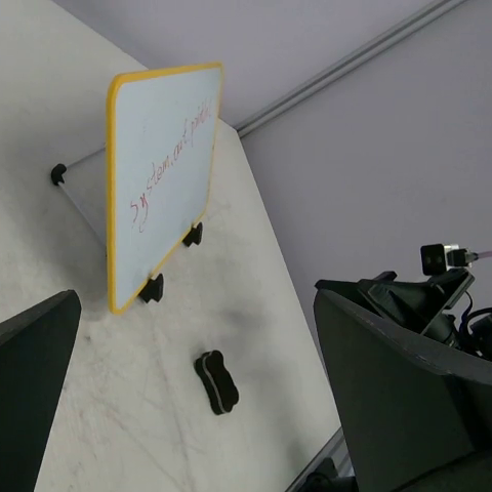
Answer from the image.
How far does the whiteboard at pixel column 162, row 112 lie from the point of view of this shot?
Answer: 35.2 cm
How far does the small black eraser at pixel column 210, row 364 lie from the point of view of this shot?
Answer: 47.2 cm
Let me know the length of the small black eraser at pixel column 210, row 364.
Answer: 7.6 cm
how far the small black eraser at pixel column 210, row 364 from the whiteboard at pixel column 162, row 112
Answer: 29.4 cm
